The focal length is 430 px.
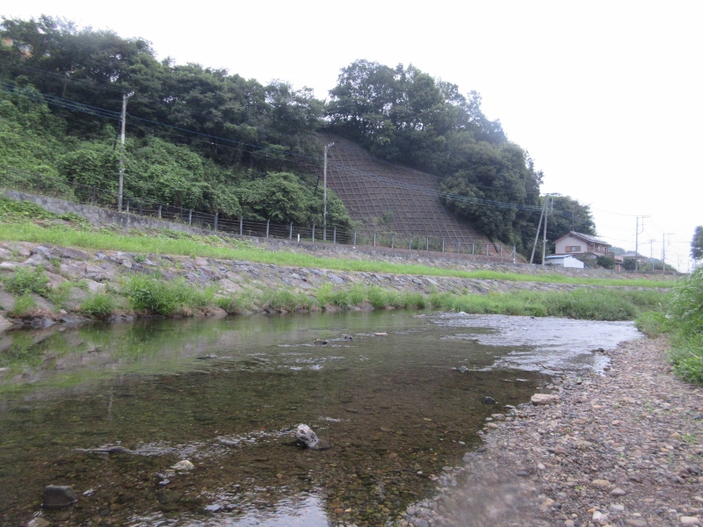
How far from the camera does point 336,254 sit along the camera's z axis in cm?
2759

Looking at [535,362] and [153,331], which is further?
[153,331]

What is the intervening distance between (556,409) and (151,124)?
1367 inches

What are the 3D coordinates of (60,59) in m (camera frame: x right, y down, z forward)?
(-20.66, -14.49, 30.31)

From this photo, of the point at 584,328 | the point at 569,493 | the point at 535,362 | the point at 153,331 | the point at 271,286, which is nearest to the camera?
the point at 569,493

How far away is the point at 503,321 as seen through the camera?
1401 cm

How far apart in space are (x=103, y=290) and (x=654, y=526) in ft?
38.3

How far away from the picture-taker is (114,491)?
93.9 inches

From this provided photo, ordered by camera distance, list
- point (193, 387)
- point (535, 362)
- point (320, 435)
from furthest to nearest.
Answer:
1. point (535, 362)
2. point (193, 387)
3. point (320, 435)

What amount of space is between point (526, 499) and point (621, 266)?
63.8 metres

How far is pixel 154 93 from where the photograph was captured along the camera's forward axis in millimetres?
31828

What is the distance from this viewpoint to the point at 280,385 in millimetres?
4840

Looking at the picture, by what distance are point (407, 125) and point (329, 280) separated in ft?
117

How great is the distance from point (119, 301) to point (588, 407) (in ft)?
34.0

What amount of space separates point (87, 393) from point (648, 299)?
85.7 ft

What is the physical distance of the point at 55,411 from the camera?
3.71 meters

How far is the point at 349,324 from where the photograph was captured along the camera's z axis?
11.6 m

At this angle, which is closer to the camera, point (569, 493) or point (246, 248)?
point (569, 493)

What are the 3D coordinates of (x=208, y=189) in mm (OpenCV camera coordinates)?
(-9179, -4773, 27469)

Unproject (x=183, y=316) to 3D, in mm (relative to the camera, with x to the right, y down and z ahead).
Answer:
(-4538, 1434, 11523)

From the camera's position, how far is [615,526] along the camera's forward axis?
208 cm

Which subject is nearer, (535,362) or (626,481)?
(626,481)

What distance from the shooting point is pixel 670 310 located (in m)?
8.87
